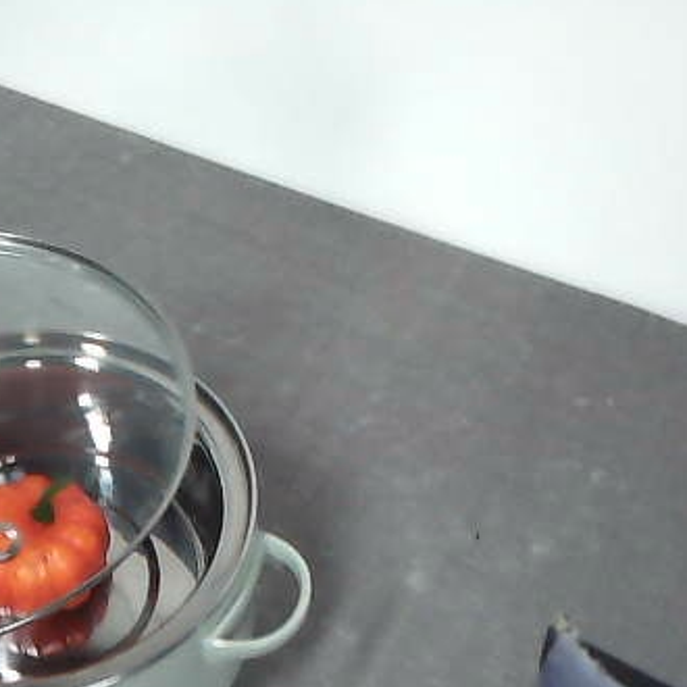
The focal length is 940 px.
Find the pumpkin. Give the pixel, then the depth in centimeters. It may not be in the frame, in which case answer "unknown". [36, 548], 49.5 cm
